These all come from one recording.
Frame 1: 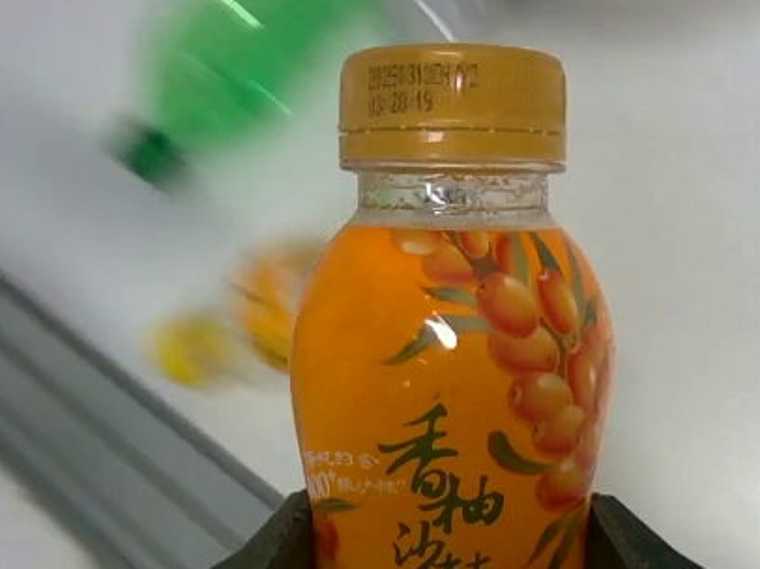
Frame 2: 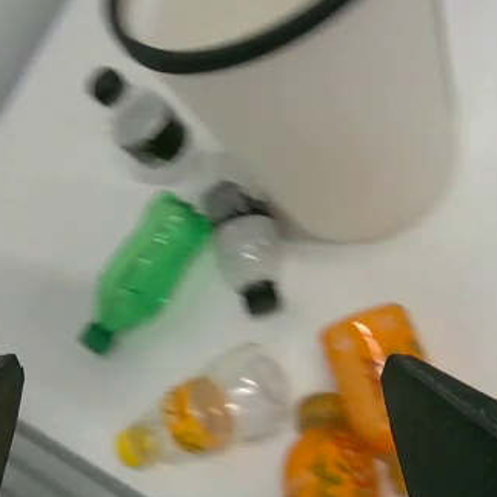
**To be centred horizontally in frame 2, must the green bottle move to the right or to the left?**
Right

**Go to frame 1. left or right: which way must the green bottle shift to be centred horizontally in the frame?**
Right

